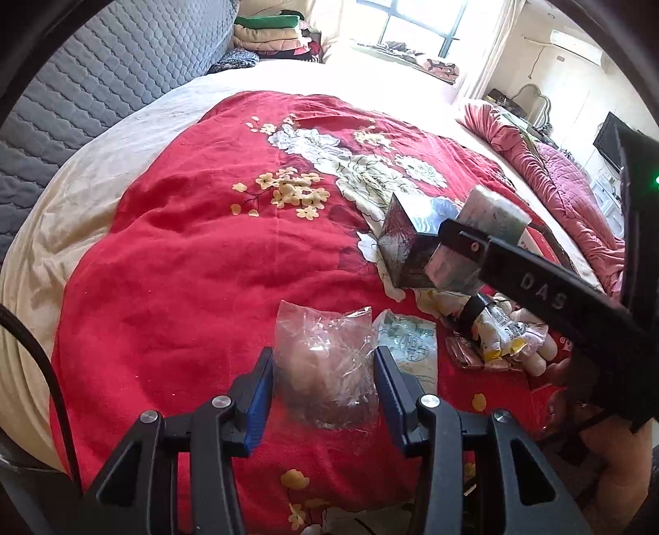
[request] Seen from the camera, which is farther off, the red quilt seen at [185, 268] or point [370, 439]?
[reply] The red quilt seen at [185, 268]
[request] Does point [530, 291] lie farther from the camera than point [356, 372]? Reply YES or NO.
[reply] NO
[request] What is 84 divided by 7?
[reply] 12
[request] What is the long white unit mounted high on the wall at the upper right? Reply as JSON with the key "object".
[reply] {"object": "air conditioner"}
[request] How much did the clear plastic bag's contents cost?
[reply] Can't tell from the photo.
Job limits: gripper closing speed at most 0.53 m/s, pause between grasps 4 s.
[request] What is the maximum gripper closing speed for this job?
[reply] 0.53 m/s
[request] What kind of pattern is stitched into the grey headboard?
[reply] It has a quilted pattern of repeating zigzag or diamond-like stitching.
